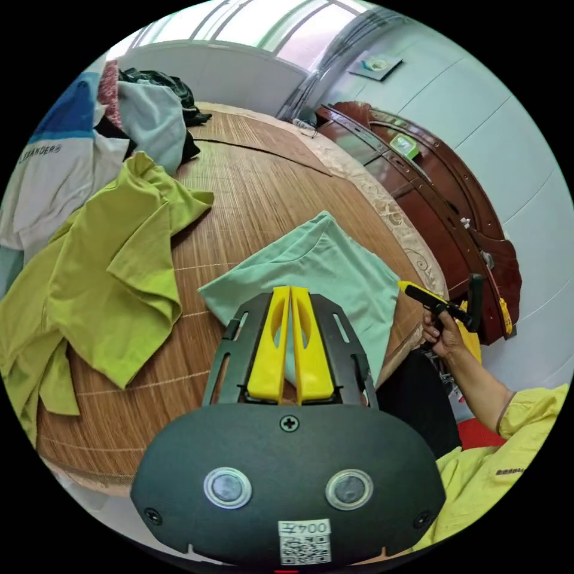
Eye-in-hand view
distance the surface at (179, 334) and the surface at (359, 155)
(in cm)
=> approx 260.5 cm
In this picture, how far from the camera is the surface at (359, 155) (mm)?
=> Estimated at 1679 mm.
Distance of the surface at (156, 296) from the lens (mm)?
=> Close to 287 mm.
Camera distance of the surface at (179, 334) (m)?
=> 0.310 m or so.
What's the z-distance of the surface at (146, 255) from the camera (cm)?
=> Maybe 29.6 cm.
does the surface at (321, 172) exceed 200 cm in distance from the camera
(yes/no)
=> No
